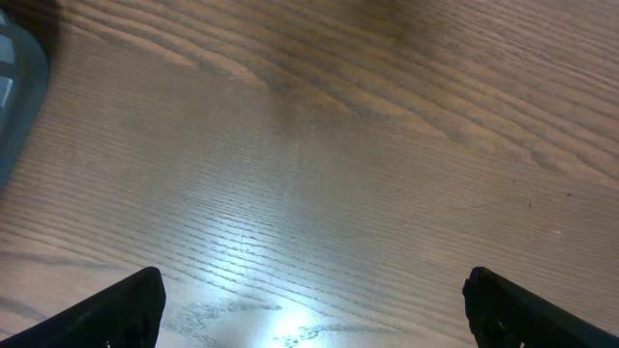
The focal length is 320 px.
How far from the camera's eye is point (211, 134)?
0.260m

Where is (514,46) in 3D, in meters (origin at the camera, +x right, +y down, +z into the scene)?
(0.176, -0.111, 0.270)

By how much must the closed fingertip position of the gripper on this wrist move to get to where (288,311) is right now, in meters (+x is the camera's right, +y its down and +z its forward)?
(-0.019, 0.089, 0.185)

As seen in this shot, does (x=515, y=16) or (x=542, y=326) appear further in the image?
(x=515, y=16)

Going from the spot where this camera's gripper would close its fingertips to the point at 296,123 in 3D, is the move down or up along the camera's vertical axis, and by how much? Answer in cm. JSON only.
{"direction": "up", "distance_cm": 7.7}

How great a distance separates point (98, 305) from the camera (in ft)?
0.237

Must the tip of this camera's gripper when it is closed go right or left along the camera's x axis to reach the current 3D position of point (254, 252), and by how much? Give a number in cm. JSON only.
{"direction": "left", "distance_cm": 4.8}

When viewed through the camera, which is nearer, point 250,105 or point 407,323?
point 250,105

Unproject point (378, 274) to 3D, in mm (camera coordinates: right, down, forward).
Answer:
(61, 90, 283)

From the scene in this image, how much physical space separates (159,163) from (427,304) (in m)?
0.268

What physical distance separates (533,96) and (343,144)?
175 mm

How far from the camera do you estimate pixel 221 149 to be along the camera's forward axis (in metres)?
0.261

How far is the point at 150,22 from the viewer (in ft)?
0.814

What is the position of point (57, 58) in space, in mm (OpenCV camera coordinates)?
(-201, -92, 246)

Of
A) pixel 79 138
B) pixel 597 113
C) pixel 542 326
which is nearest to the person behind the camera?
pixel 542 326

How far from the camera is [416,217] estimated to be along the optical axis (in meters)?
0.280

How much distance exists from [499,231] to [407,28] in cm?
20.0

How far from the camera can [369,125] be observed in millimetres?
269

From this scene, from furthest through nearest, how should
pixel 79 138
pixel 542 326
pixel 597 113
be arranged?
pixel 597 113 → pixel 79 138 → pixel 542 326

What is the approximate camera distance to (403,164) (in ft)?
0.900

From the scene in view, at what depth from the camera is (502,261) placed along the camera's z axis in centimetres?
29.0

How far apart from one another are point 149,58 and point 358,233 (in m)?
0.226

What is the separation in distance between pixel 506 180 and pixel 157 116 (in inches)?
12.13

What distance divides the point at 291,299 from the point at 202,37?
23.4cm

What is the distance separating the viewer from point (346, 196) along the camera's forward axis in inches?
10.76

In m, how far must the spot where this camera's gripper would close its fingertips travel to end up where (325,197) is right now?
0.178
